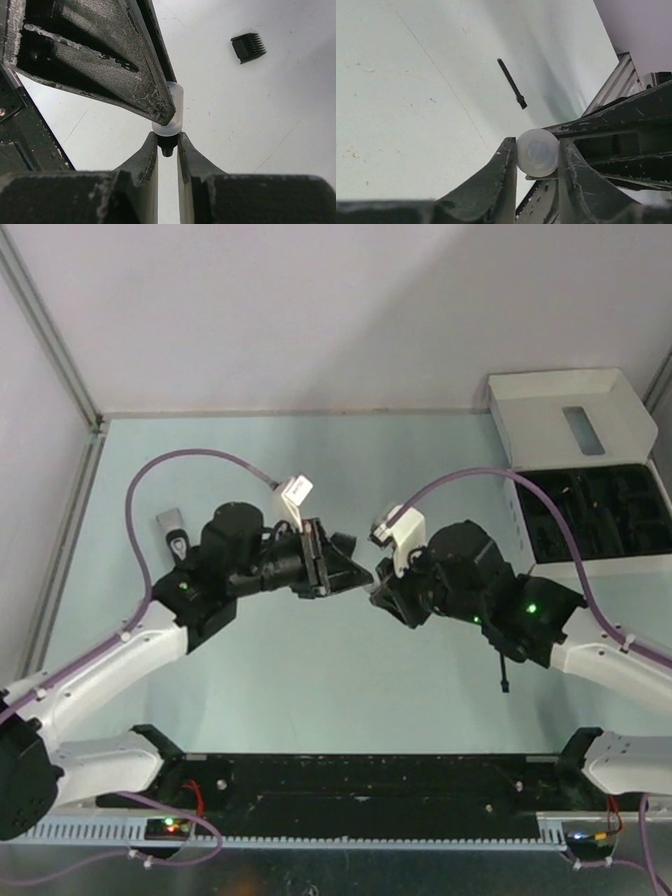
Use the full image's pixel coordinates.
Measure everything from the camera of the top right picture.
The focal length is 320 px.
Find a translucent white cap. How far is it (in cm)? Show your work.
Position in the image: (537, 152)
Endpoints: (537, 129), (539, 179)
Apparent size = sqrt((539 - 537)**2 + (179 - 129)**2) = 50 px
True size ~ 2.1 cm
Distance = focal length * true size / apparent size = 320 * 2.1 / 50 = 13.4 cm
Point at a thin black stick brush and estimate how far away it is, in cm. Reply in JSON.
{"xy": [512, 83], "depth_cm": 45.5}
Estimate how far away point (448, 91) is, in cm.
37.5
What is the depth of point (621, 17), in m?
0.73
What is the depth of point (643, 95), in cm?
15.2
